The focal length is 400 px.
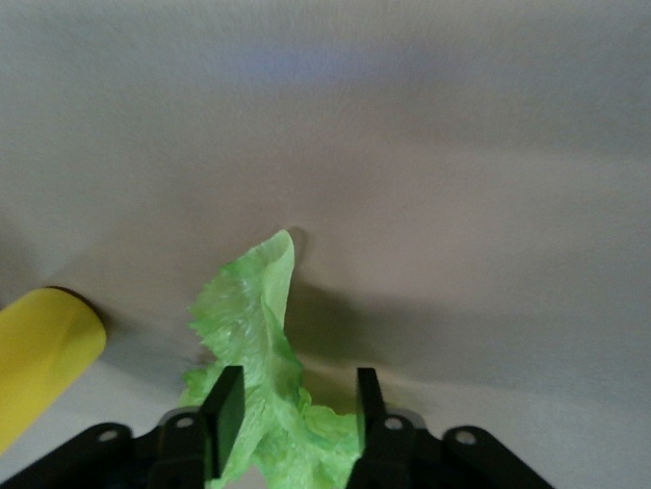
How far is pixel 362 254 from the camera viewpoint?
15.4 centimetres

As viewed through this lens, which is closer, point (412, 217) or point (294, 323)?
point (412, 217)

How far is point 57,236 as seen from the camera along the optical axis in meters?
0.19

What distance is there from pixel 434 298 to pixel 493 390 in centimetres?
5.6

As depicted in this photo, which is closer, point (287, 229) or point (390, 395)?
point (287, 229)

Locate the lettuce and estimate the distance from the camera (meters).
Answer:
(252, 306), 0.163 meters

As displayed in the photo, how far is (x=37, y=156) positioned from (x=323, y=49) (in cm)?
13.0

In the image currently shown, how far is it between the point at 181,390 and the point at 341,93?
187 millimetres

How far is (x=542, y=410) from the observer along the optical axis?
0.569 feet

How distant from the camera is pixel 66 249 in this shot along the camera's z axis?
19.1 cm

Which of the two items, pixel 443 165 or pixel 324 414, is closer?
pixel 443 165

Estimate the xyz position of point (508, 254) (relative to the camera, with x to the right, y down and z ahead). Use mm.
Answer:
(64, 3, 140)

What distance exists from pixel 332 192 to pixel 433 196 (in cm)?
3.5

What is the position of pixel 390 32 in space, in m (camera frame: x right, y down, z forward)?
(0.019, -0.061, 0.115)

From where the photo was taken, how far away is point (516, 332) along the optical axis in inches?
6.14

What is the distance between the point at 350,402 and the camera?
199 mm

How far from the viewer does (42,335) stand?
0.18 m

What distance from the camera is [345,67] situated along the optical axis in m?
0.12
